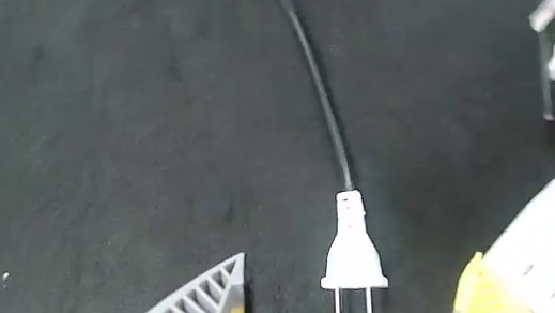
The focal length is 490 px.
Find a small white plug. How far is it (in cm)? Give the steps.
Pixel: (354, 266)
Edge pixels: (327, 269), (378, 253)
Apparent span = √((378 - 327)² + (269 - 253)²) = 53 px
True span ≈ 2.1 cm
Depth = focal length · true span / apparent span = 490 · 2.1 / 53 = 19.4 cm
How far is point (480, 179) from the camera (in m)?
0.194
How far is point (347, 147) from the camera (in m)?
0.202
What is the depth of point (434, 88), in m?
0.200
